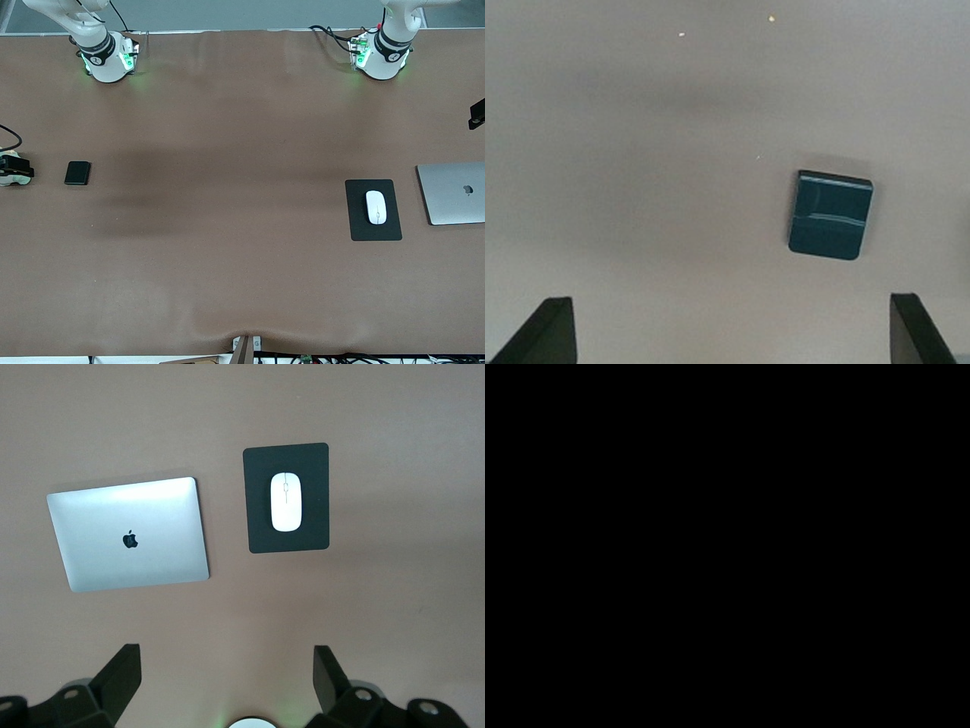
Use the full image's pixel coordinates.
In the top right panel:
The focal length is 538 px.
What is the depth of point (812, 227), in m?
0.527
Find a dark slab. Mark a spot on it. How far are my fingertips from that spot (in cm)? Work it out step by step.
Where the fingertips would meet: pixel (732, 304), depth ~ 16.4 cm
Dark slab: pixel (832, 216), depth ~ 52.2 cm
Ahead = object depth - fingertip depth = 52.2 - 16.4 = 35.8 cm
Right of the fingertips ~ 7.3 cm
Down from the fingertips ~ 4.4 cm
Straight-line distance = sqrt(ahead**2 + right**2 + down**2) = sqrt(35.8**2 + 7.3**2 + 4.4**2) = 36.8 cm
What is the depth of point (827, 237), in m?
0.529
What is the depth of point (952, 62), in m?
0.478
